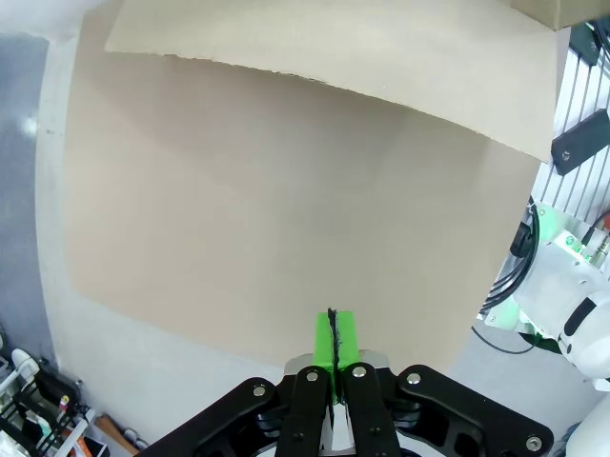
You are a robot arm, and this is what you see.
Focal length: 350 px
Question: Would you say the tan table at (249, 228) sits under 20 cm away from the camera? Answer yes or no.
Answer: no

